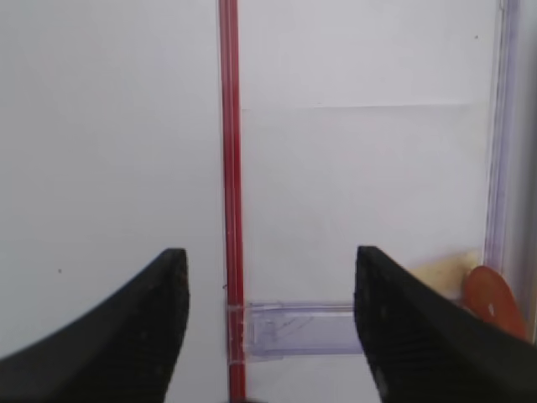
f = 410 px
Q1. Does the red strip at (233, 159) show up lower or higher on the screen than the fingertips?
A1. higher

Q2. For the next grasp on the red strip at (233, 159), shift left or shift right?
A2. left

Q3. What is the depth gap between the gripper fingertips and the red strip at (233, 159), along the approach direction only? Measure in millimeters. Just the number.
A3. 139

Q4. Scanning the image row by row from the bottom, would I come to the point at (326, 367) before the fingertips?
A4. yes

